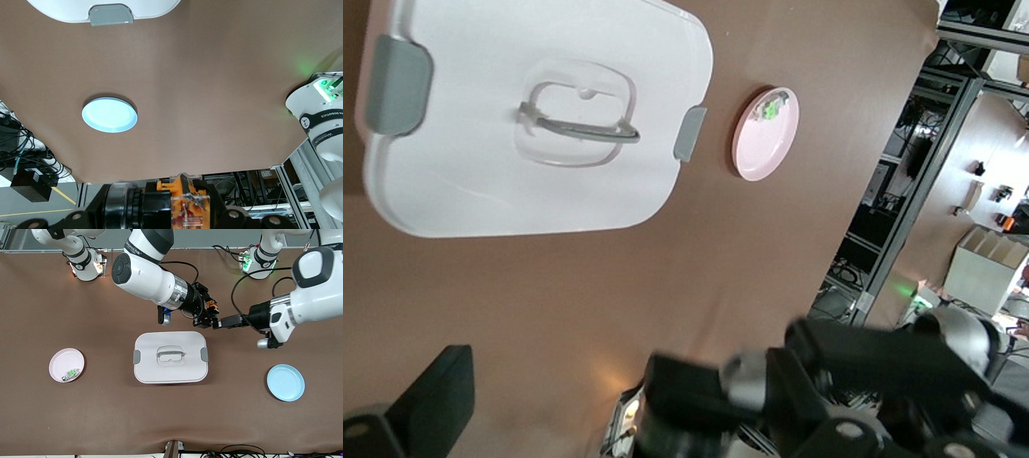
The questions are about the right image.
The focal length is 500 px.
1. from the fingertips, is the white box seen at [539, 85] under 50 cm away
yes
